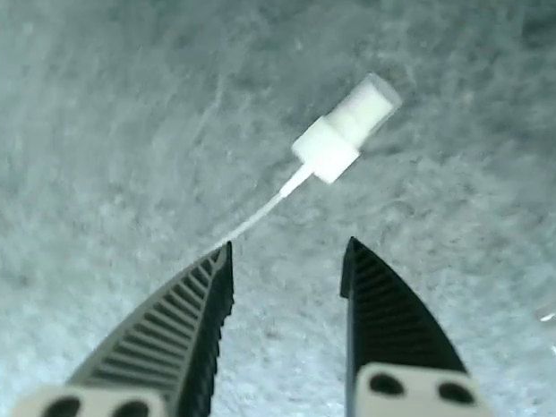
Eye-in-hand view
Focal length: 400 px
the spot at <418, 331> vs the spot at <339, 372>, which is further away
Answer:
It would be the spot at <339, 372>.
the spot at <322, 71> vs the spot at <22, 260>, which is further away
Answer:
It would be the spot at <22, 260>.
the spot at <500, 89> vs the spot at <519, 378>, which is further away
Answer:
It would be the spot at <519, 378>.
Give the depth of the spot at <179, 227> relative to the camera.
Answer:
I'd say 219 mm.
How far would I have to move to get from the spot at <418, 331> to the spot at <322, 71> in a straight line?
Answer:
They're about 125 mm apart.
